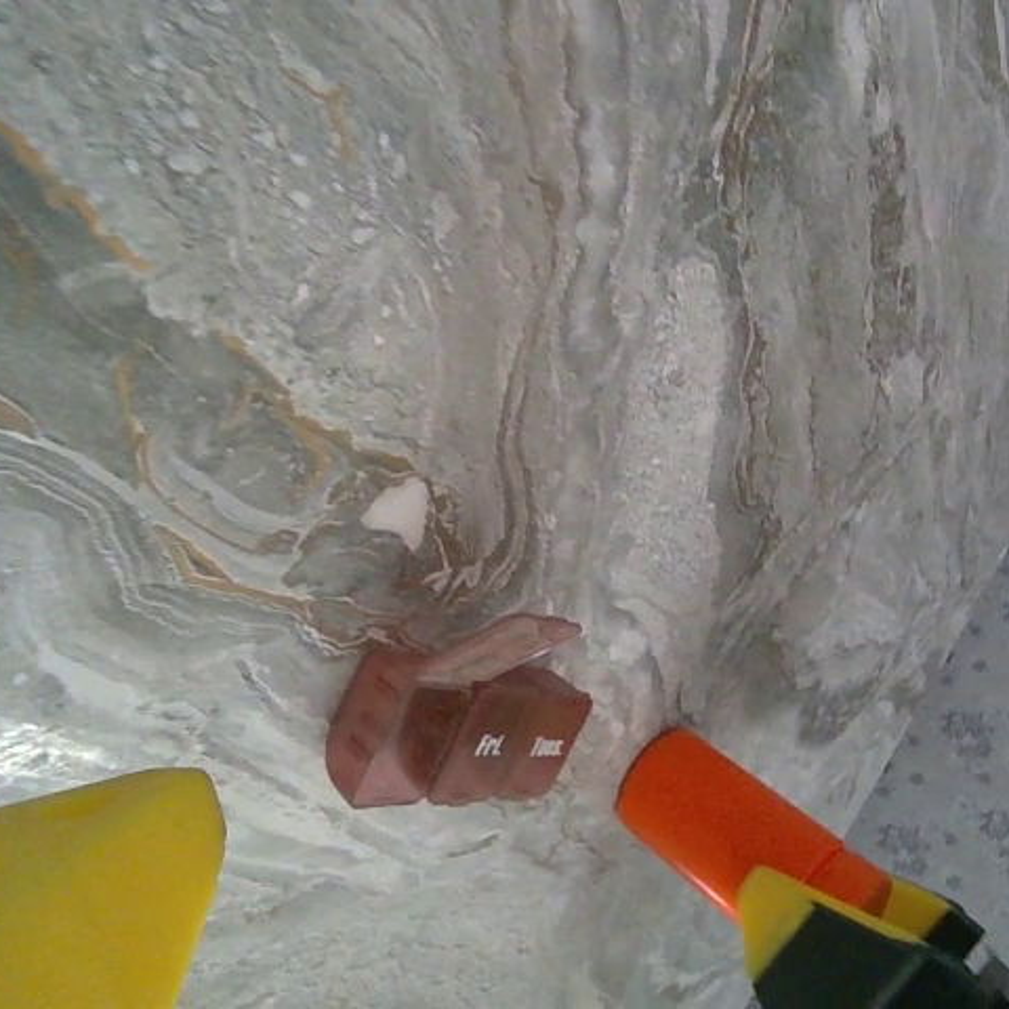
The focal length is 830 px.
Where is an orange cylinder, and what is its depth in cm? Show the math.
Location: (690, 804)
Edges: (713, 898), (785, 799)
Size in pixels = √((785 − 713)² + (898 − 799)²) = 122 px
Actual size ≈ 5.0 cm
Distance from the camera = focal length × actual size ÷ size in pixels = 830 × 5.0 ÷ 122 = 34.0 cm
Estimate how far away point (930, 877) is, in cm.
69.8
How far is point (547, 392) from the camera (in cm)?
24.0
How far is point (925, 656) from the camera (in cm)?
64.2
